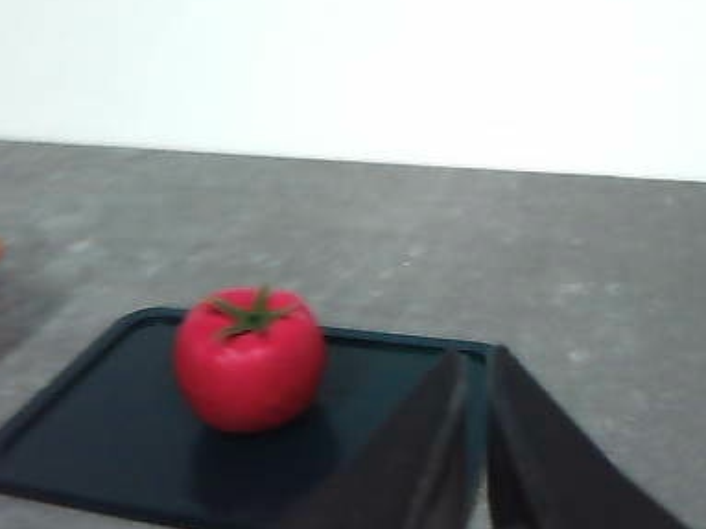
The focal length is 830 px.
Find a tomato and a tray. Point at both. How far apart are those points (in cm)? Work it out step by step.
Tomato: at (249, 358), depth ≈ 43.2 cm
Tray: at (91, 445), depth ≈ 45.5 cm
Offset in the image plane ≈ 10.6 cm
Depth offset = 45.5 - 43.2 = 2.3 cm
Distance = √(offset in the image plane² + depth offset²) = √(10.6² + 2.3²) = 10.8 cm
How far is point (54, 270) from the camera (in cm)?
63.9
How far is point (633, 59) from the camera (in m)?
0.730
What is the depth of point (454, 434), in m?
0.098
